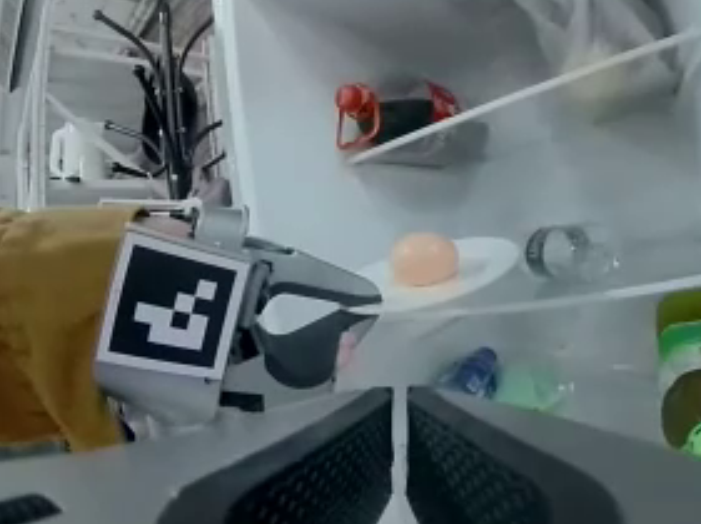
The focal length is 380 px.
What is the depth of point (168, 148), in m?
0.719
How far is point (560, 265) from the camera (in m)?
0.394
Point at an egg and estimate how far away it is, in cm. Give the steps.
Location: (425, 260)
Edge pixels: (390, 260), (457, 260)
Size in the image = 457 − 390 = 67 px
Physical size ≈ 5.2 cm
Distance from the camera = focal length × physical size ÷ size in the image = 380 × 5.2 ÷ 67 = 29.5 cm
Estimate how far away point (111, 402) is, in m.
0.127
